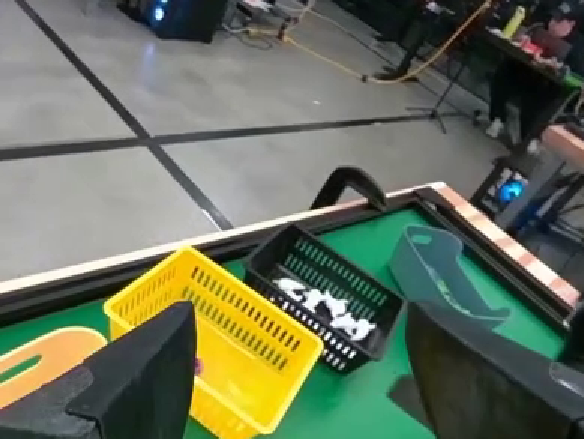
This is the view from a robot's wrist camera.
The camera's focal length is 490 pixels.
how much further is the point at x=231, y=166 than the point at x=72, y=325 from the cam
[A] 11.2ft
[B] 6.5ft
[B]
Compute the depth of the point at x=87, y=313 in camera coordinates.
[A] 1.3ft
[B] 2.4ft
[A]
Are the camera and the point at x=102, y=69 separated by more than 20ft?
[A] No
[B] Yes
[A]
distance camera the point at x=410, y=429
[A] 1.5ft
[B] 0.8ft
[A]
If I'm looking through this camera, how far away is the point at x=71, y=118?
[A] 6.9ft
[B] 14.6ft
[A]
